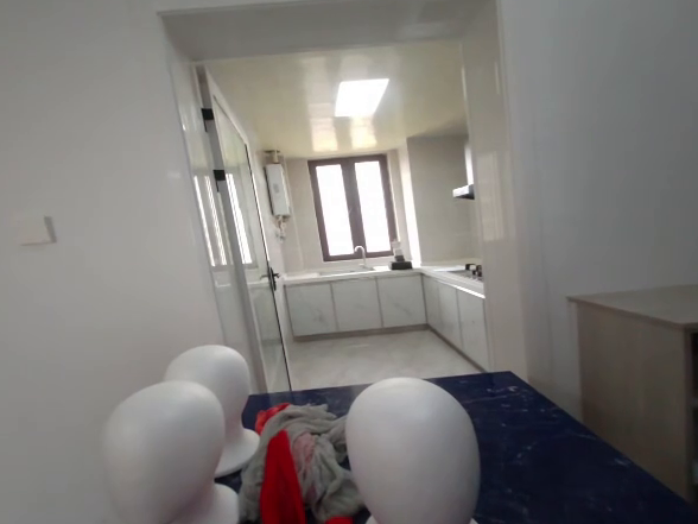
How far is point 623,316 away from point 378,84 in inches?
80.37

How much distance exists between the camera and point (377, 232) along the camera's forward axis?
14.090 ft

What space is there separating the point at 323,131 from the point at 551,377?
3.516 meters

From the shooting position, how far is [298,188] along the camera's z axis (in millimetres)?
4247

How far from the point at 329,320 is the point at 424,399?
11.923ft

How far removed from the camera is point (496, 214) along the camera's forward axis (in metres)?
1.116

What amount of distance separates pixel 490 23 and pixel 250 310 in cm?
128.2

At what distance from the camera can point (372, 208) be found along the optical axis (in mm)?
4275

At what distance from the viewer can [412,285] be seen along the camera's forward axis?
160.00 inches

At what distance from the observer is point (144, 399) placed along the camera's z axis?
51.3 centimetres

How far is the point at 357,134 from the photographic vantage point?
3.934 meters

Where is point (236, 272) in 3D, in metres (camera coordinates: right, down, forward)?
(-0.390, 0.048, 1.276)

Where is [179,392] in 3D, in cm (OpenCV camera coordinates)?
(-25.4, 26.0, 54.3)

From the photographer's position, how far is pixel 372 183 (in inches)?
165.87

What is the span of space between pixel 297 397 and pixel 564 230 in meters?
0.953

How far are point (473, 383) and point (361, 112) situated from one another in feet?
7.641

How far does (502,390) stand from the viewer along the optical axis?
3.148 ft

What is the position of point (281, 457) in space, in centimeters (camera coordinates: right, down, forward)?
(-12.1, 46.6, 66.0)
